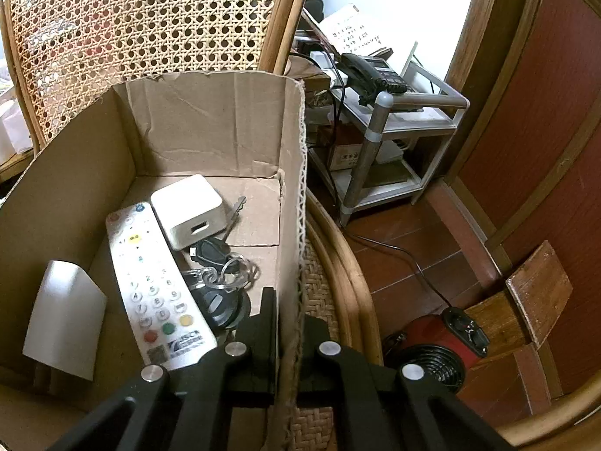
The estimated width of the white charger cube is 4.9 cm.
distance from the cardboard box at (212, 121) to the phone at (373, 73) is roughly 44.9 cm
The phone appears at a camera distance of 48.2 cm.
Of the white remote and the white adapter, the shallower in depth is the white adapter.
